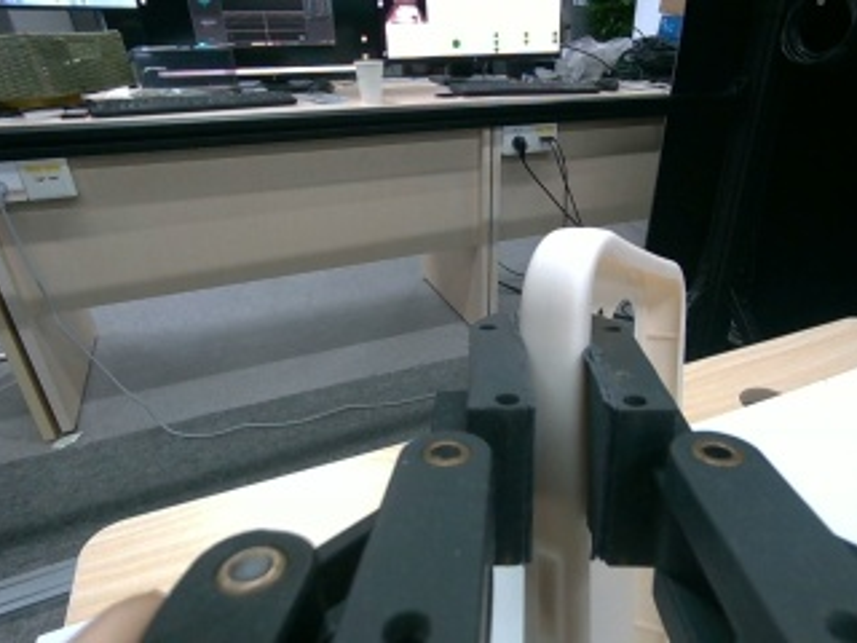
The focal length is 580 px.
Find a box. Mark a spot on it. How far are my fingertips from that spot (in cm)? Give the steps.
Where the fingertips would meet: pixel (547, 360), depth ≈ 11.4 cm
Box: pixel (20, 68), depth ≈ 120.1 cm
Ahead = object depth - fingertip depth = 120.1 - 11.4 = 108.7 cm
Right of the fingertips ≈ -100.4 cm
Down from the fingertips ≈ -53.5 cm
Distance = √(ahead² + right² + down²) = √(108.7² + (-100.4)² + (-53.5)²) = 157.3 cm
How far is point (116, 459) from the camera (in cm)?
134.9
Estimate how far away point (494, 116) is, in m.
1.366
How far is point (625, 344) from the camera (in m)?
0.098
